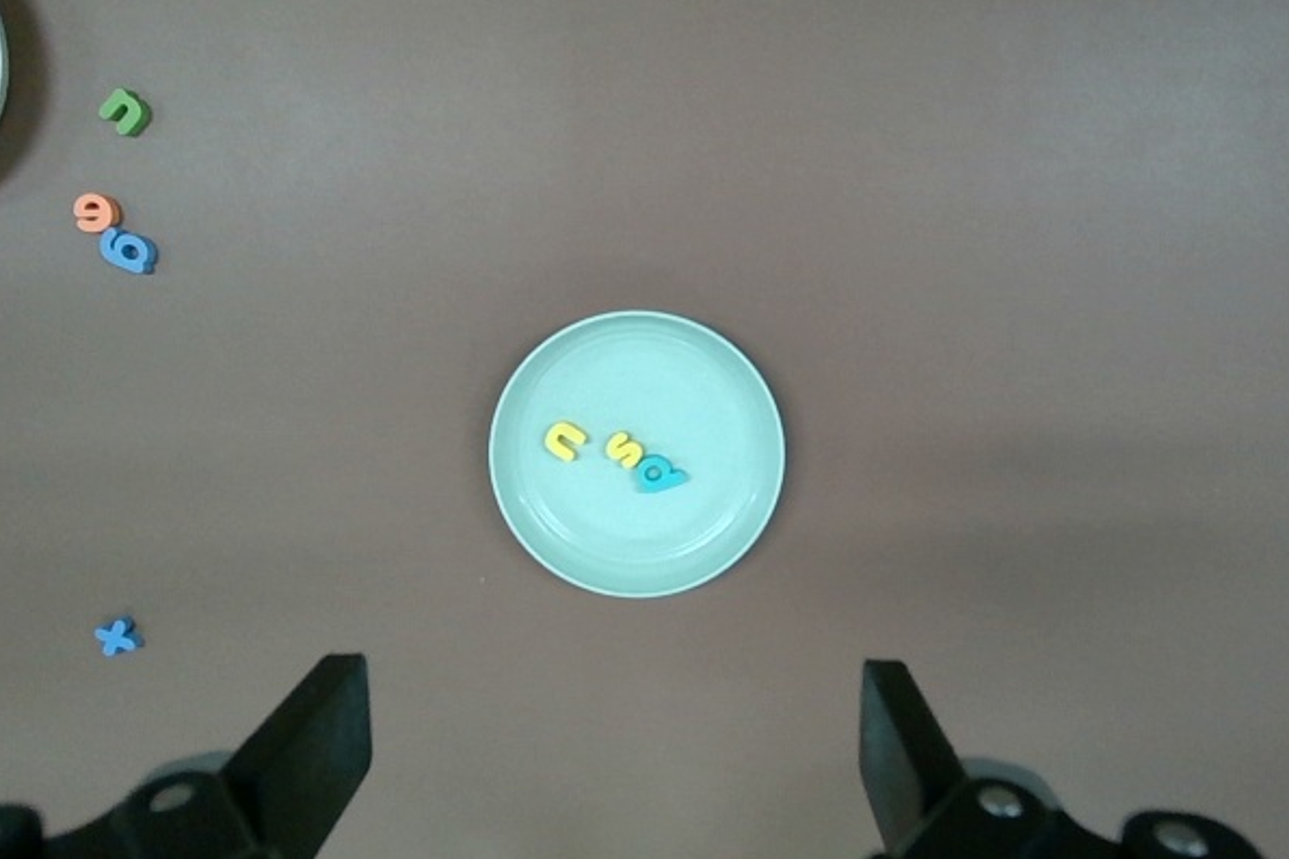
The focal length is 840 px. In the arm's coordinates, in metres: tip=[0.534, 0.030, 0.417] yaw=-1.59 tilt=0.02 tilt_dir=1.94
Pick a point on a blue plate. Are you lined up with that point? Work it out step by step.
Blue plate: pixel (660, 379)
Where the gripper would land: (665, 386)
Error right in the picture: about -0.003 m
Error up in the picture: about 0.005 m
Picture right, in the arm's axes = (cos(yaw), sin(yaw)) = (cos(-1.59), sin(-1.59)) = (-0.019, -1.000)
Picture up, in the arm's axes = (-sin(yaw), cos(yaw)) = (1.000, -0.019)
Move = error right * picture right + error up * picture up = -0.003 * (-0.019, -1.000) + 0.005 * (1.000, -0.019) = (0.005, 0.003) m
Target = tip + move = (0.534, 0.030) + (0.005, 0.003) = (0.539, 0.033) m
Distance to move = sqrt(0.005^2 + 0.003^2) = 0.006 m
Lined up (within 0.02 m)? 0.006 < 0.02, so yes
